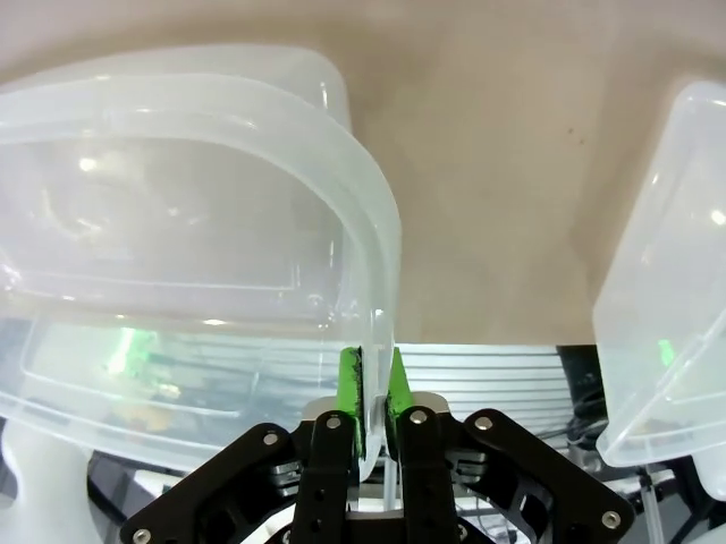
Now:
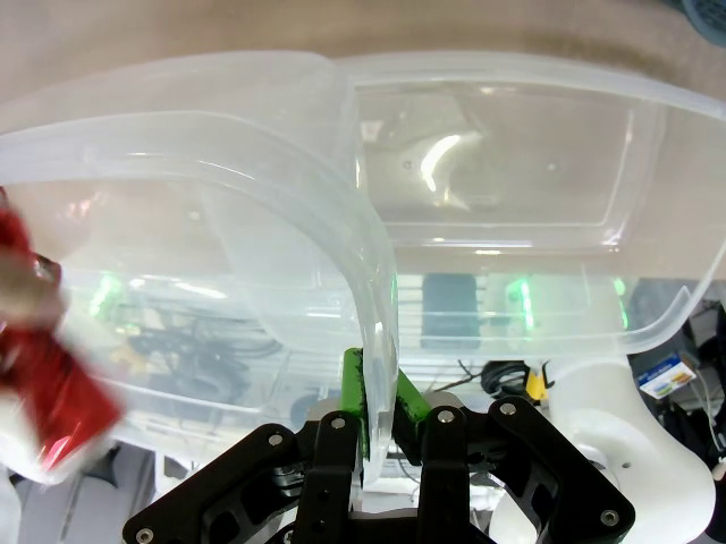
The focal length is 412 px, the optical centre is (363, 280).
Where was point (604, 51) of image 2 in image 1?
out of view
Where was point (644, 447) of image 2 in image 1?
out of view
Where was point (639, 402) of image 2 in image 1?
out of view
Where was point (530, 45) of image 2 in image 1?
out of view
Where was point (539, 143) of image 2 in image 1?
out of view
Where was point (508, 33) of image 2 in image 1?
out of view
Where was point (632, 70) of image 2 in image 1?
out of view
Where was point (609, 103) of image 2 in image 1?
out of view
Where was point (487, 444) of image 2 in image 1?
on the gripper
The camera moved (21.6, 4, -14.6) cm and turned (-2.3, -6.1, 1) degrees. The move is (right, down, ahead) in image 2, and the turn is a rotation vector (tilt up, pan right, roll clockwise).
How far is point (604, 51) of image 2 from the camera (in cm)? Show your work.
In image 1: out of view, so can't triangulate
Estimated depth ~ 20.9 cm
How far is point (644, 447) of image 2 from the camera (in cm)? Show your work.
In image 1: out of view, so can't triangulate
Estimated depth ~ 32.0 cm
